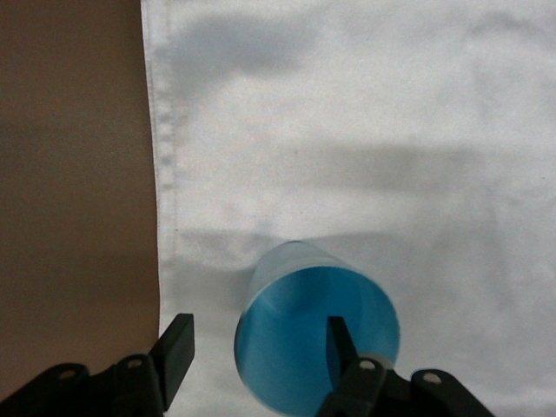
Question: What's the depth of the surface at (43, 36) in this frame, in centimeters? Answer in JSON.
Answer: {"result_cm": 19.9}

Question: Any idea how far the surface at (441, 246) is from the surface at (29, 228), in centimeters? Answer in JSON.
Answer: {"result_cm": 27.7}

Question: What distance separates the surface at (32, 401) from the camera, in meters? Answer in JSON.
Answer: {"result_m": 0.092}

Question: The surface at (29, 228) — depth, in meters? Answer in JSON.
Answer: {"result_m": 0.216}

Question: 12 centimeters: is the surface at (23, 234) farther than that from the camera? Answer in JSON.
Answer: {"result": true}

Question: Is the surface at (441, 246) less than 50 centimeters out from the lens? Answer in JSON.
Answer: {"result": true}

